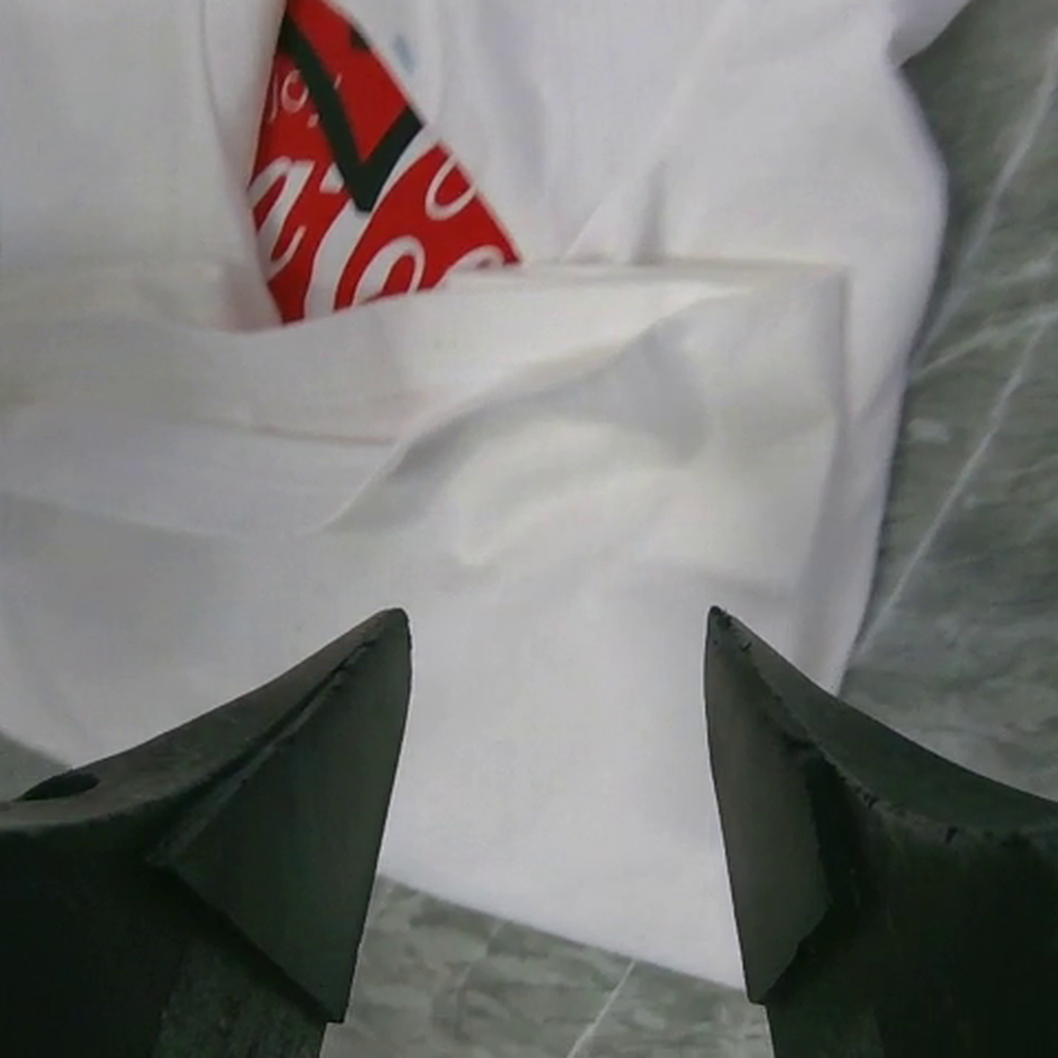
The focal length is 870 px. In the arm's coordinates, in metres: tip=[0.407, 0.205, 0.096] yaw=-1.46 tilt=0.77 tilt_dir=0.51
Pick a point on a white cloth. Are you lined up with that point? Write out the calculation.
White cloth: pixel (563, 452)
Where the gripper would land if lowered vertically: (678, 545)
Error right in the image ≈ -0.032 m
Error up in the image ≈ 0.023 m
Image right, in the arm's axes = (cos(yaw), sin(yaw)) = (cos(-1.46), sin(-1.46)) = (0.111, -0.994)
Image up, in the arm's axes = (-sin(yaw), cos(yaw)) = (0.994, 0.111)
Move = error right * image right + error up * image up = -0.032 * (0.111, -0.994) + 0.023 * (0.994, 0.111) = (0.019, 0.034) m
New position = tip + move = (0.407, 0.205) + (0.019, 0.034) = (0.426, 0.239) m
Length of the move = sqrt(0.019^2 + 0.034^2) = 0.039 m
Lined up (within 0.02 m)? 0.039 >= 0.02, so no
